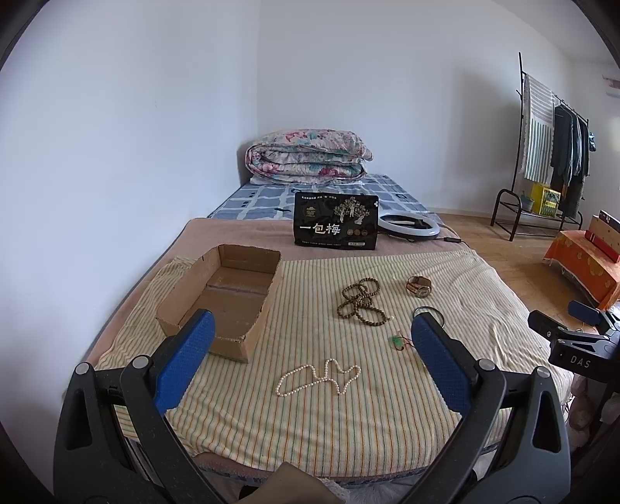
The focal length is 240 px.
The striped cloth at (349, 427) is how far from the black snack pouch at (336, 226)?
509 millimeters or so.
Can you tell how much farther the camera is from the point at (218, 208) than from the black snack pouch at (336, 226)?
I'd say 391 millimeters.
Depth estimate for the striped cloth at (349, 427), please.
Close to 243 millimeters.
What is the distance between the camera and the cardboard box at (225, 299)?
457 millimeters or so.
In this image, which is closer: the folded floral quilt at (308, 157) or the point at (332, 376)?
It's the point at (332, 376).
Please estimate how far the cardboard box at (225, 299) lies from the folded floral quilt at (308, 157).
~1083 millimeters
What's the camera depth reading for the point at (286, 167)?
Roughly 1337 millimeters from the viewpoint.
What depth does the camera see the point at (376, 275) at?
553 millimeters.
